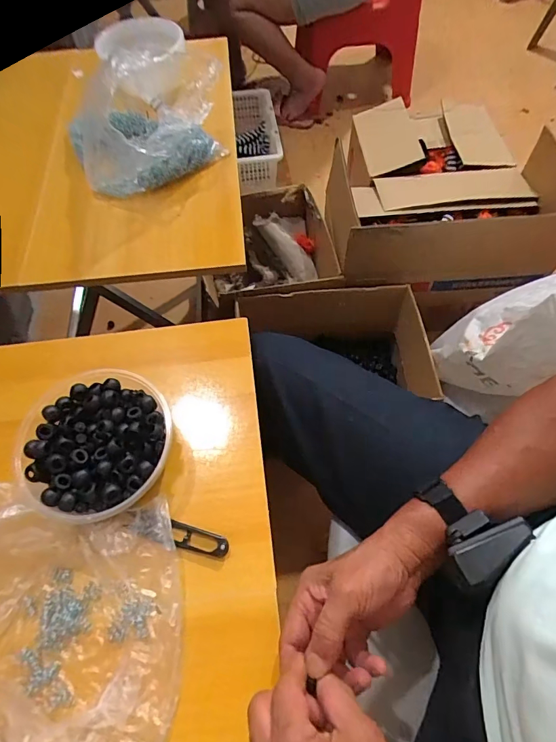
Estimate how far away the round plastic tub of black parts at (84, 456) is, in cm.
41.4
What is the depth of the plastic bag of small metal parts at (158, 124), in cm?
60.2
